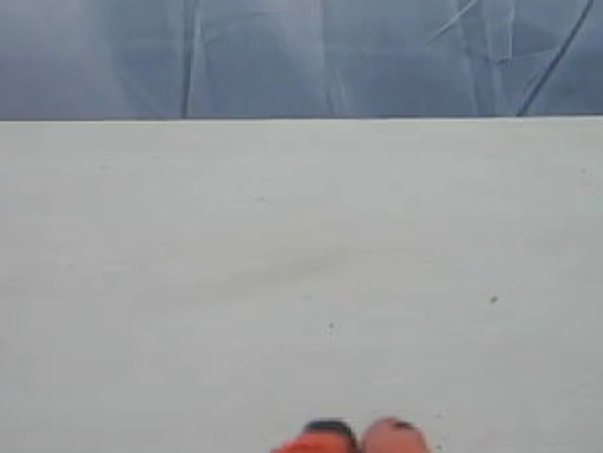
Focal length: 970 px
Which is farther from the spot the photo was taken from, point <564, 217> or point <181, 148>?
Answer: point <181, 148>
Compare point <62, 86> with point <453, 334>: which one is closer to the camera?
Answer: point <453, 334>
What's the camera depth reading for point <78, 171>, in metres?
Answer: 0.631 metres
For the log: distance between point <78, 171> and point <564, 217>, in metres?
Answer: 0.304 metres
